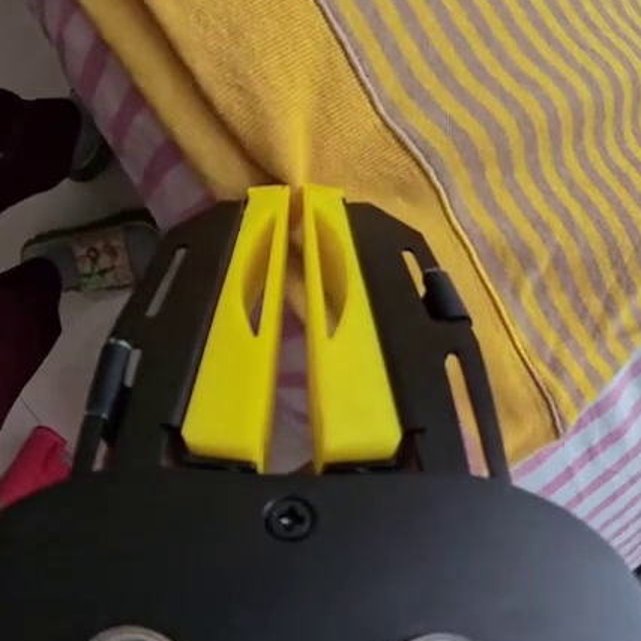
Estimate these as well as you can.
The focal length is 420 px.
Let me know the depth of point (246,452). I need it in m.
0.067 meters
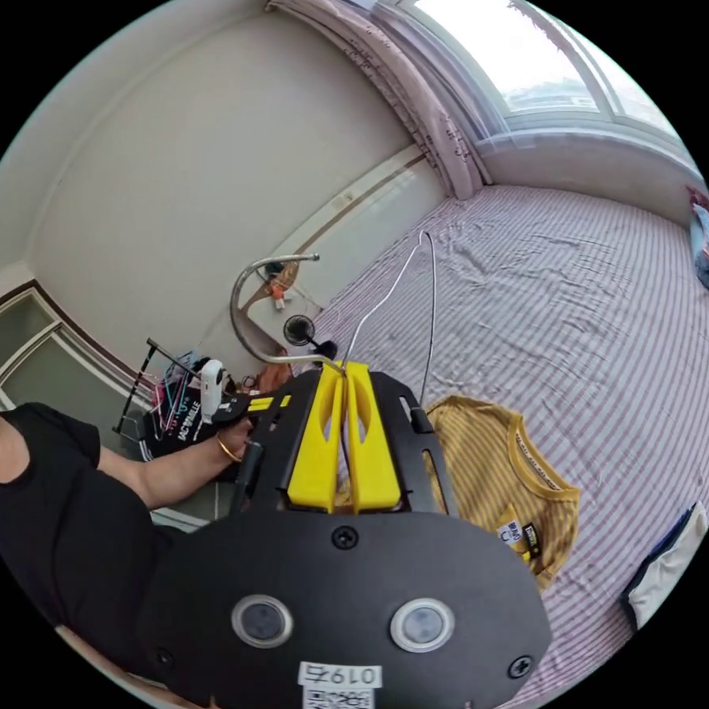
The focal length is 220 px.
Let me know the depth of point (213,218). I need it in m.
1.098 meters
